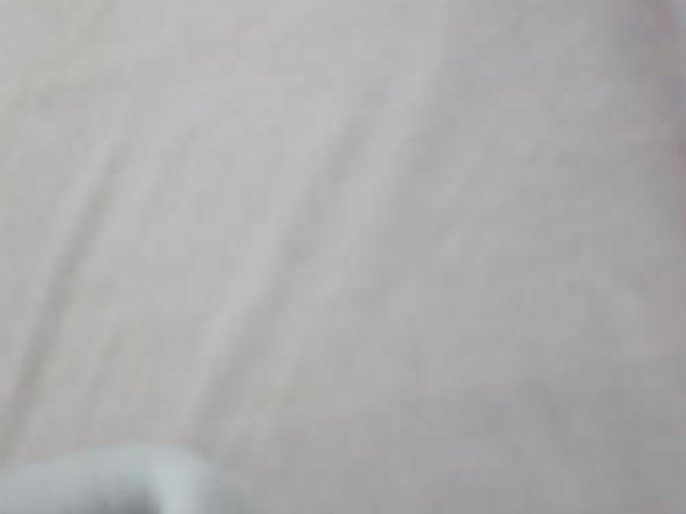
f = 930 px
Prompt: Work out how far the surface at x=130, y=203 is from the camera's viewpoint. Use a full sentence.
Response: The range from the camera to the surface at x=130, y=203 is 0.30 m.

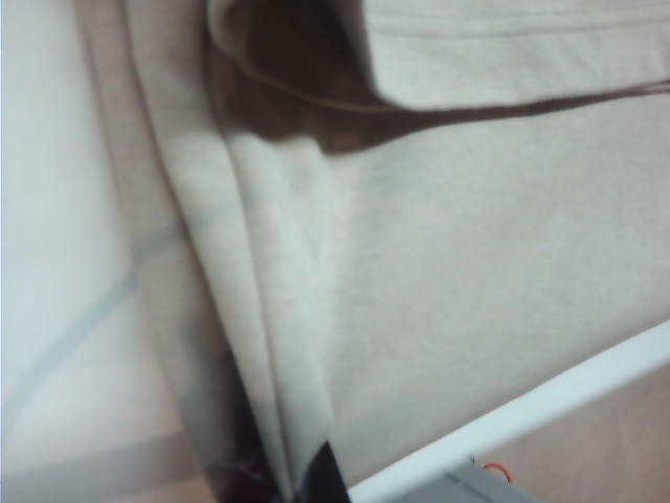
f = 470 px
Prompt: Work out how far the surface at x=53, y=431 is from the camera's viewpoint. Use a full sentence.
Response: The range from the camera to the surface at x=53, y=431 is 0.11 m.

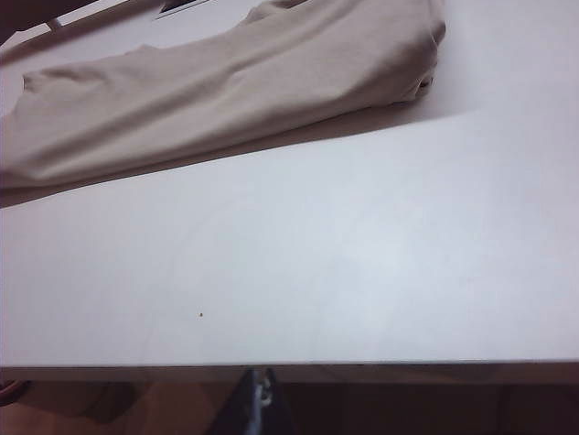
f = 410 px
Prompt: Work out how far the T-shirt seen at x=228, y=81 is from the camera's viewpoint. Use a full sentence.
Response: The range from the camera to the T-shirt seen at x=228, y=81 is 0.41 m.

